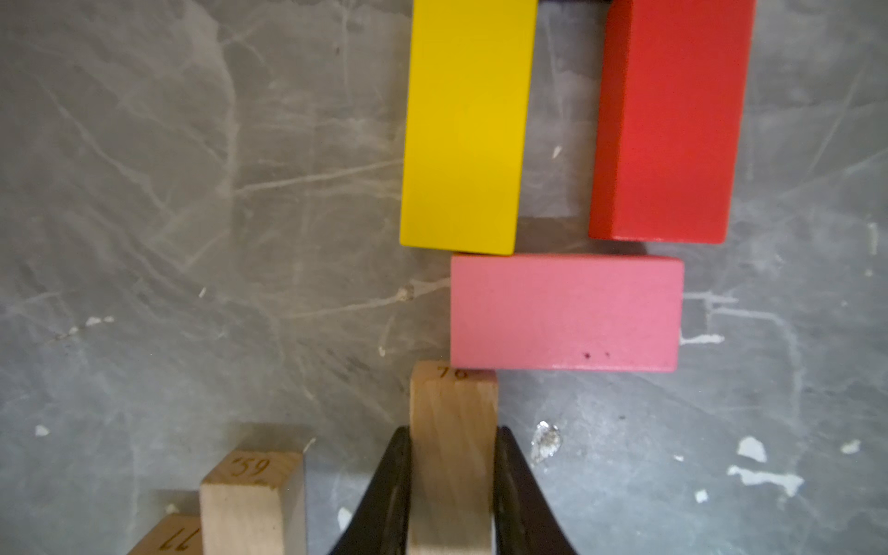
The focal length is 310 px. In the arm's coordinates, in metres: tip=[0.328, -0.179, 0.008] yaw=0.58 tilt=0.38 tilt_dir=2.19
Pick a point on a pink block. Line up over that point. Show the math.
Pink block: at (541, 311)
Where the gripper would land: (447, 443)
Error right in the image ≈ 0.025 m
Error up in the image ≈ 0.041 m
Image right, in the arm's axes = (cos(yaw), sin(yaw)) = (cos(0.58), sin(0.58)) = (0.836, 0.548)
Image up, in the arm's axes = (-sin(yaw), cos(yaw)) = (-0.548, 0.836)
Move = error right · image right + error up · image up = 0.025 · (0.836, 0.548) + 0.041 · (-0.548, 0.836) = (-0.002, 0.048) m
Target = tip + move = (0.328, -0.179) + (-0.002, 0.048) = (0.326, -0.131) m
Distance to move = √((-0.002)² + 0.048²) = 0.048 m
Lined up before moving (within 0.02 m)? 0.048 ≥ 0.02, so no
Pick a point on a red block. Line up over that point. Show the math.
Red block: at (676, 45)
Where the gripper would land: (447, 443)
Error right in the image ≈ 0.056 m
Error up in the image ≈ 0.102 m
Image right, in the arm's axes = (cos(yaw), sin(yaw)) = (cos(0.58), sin(0.58)) = (0.836, 0.548)
Image up, in the arm's axes = (-sin(yaw), cos(yaw)) = (-0.548, 0.836)
Move = error right · image right + error up · image up = 0.056 · (0.836, 0.548) + 0.102 · (-0.548, 0.836) = (-0.009, 0.116) m
Target = tip + move = (0.328, -0.179) + (-0.009, 0.116) = (0.319, -0.063) m
Distance to move = √((-0.009)² + 0.116²) = 0.116 m
Lined up before moving (within 0.02 m)? 0.116 ≥ 0.02, so no
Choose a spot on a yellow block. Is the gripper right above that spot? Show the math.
Yellow block: at (473, 37)
Where the gripper would land: (447, 443)
Error right in the image ≈ 0.007 m
Error up in the image ≈ 0.104 m
Image right, in the arm's axes = (cos(yaw), sin(yaw)) = (cos(0.58), sin(0.58)) = (0.836, 0.548)
Image up, in the arm's axes = (-sin(yaw), cos(yaw)) = (-0.548, 0.836)
Move = error right · image right + error up · image up = 0.007 · (0.836, 0.548) + 0.104 · (-0.548, 0.836) = (-0.051, 0.091) m
Target = tip + move = (0.328, -0.179) + (-0.051, 0.091) = (0.277, -0.088) m
Distance to move = √((-0.051)² + 0.091²) = 0.104 m
Lined up (within 0.02 m)? 0.104 ≥ 0.02, so no
